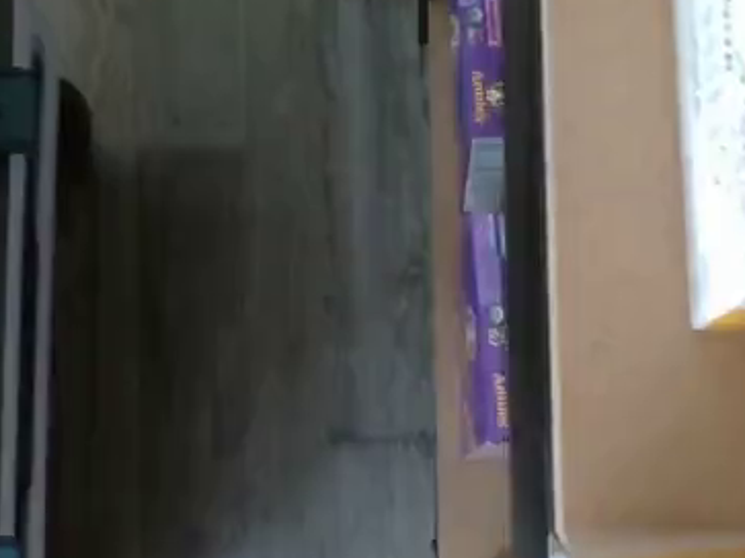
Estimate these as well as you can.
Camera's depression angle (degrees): 79
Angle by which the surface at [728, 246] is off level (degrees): 89
